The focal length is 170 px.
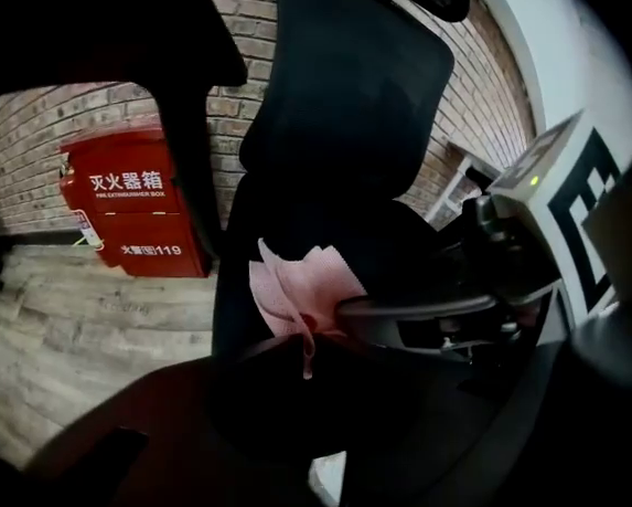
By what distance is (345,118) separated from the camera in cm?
30.1

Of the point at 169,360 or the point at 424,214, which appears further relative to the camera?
the point at 424,214

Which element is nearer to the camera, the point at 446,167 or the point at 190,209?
the point at 190,209

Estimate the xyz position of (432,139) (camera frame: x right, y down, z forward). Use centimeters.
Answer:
(52.3, -49.6, 57.2)

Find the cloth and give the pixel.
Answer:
(297,293)

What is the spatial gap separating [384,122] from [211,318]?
73.9 cm

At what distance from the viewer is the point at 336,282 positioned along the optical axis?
140mm

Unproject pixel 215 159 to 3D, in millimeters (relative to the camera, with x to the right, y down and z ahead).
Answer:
(-315, -300, 434)

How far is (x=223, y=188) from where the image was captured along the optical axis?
1.689 feet

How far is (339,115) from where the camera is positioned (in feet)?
0.965

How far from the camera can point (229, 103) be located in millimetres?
331

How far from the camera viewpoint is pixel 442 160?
0.664 m

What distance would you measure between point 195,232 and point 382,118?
571mm

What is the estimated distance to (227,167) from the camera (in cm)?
46.8

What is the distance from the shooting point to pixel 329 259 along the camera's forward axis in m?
0.141

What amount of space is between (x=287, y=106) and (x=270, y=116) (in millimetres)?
38

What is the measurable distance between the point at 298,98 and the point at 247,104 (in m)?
0.222

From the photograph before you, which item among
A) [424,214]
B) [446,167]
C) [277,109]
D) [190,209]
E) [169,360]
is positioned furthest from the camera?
[424,214]
